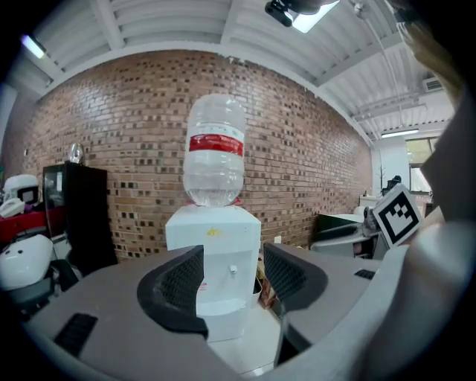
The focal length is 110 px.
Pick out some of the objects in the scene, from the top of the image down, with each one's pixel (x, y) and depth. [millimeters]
clear plastic water bottle: [213, 165], 354 mm
white water dispenser: [230, 235], 328 mm

